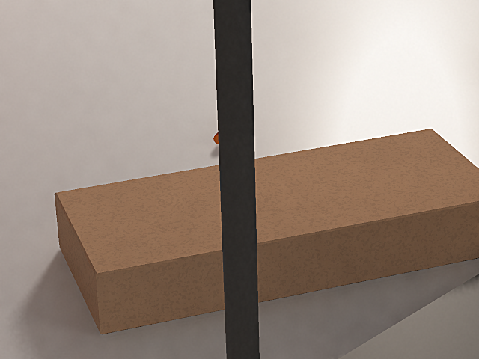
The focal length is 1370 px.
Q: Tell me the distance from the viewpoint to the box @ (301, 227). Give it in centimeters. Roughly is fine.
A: 64
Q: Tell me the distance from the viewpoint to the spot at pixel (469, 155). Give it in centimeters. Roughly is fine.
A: 78
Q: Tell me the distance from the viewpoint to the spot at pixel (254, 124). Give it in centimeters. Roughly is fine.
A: 83
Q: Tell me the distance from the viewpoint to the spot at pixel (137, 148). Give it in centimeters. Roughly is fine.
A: 80
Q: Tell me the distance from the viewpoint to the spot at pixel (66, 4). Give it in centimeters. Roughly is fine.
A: 104
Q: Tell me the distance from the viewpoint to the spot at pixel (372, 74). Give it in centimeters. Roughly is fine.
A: 90
